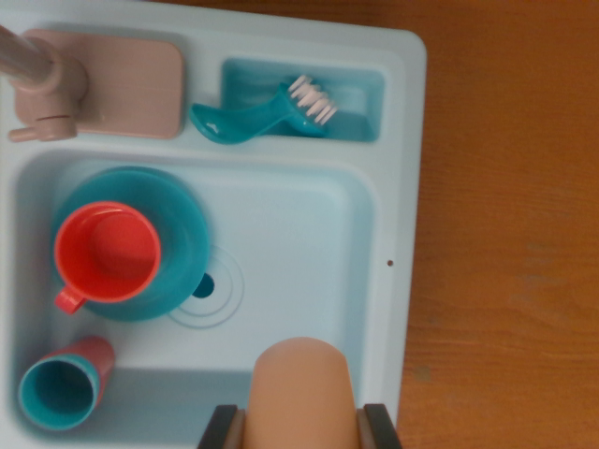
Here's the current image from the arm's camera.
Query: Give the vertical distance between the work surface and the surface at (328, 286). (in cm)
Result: 3.7
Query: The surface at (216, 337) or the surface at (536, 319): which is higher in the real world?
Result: surface at (216, 337)
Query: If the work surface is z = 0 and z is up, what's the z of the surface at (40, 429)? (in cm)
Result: 8.9
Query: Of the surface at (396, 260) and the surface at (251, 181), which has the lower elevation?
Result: surface at (251, 181)
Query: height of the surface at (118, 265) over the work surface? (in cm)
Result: 4.2
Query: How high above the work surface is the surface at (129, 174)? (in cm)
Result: 4.5
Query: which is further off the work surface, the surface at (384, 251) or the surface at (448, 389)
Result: surface at (384, 251)
